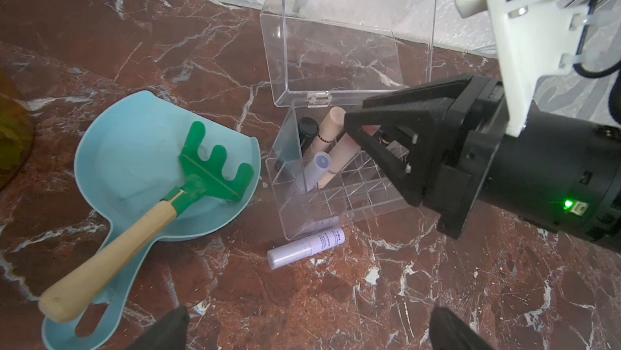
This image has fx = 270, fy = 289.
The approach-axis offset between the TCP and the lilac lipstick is five inches.
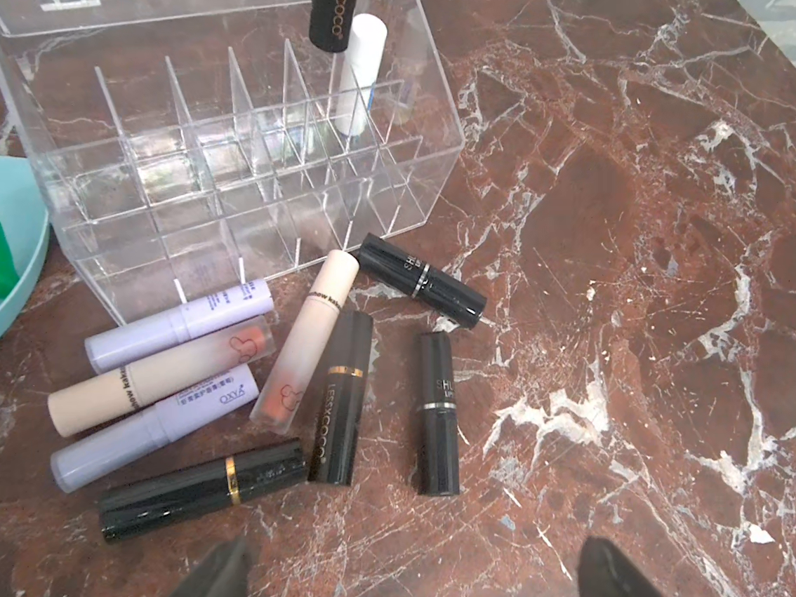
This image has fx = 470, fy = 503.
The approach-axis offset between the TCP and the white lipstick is nine inches.
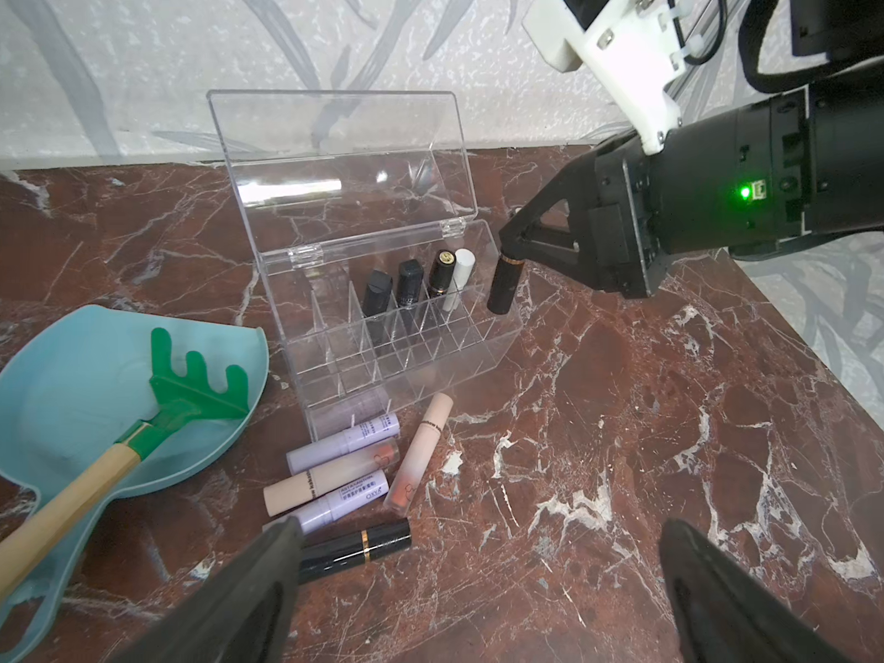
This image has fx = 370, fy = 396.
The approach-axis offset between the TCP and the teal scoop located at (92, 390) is six inches.
